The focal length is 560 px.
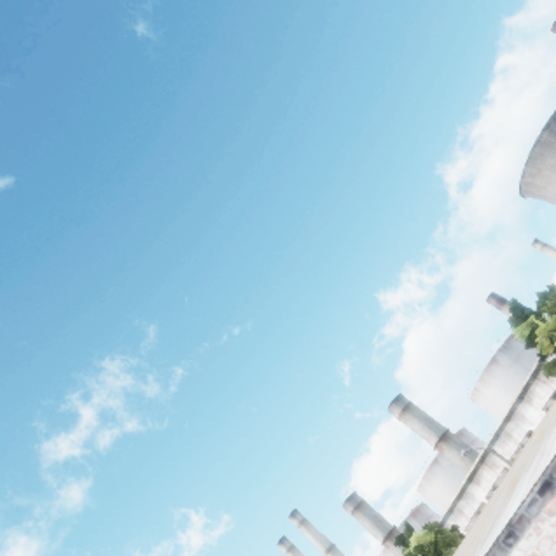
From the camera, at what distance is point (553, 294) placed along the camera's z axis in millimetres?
22531

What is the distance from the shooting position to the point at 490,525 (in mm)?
9004

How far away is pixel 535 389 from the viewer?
131 ft

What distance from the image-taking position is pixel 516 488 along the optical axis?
8.39 meters
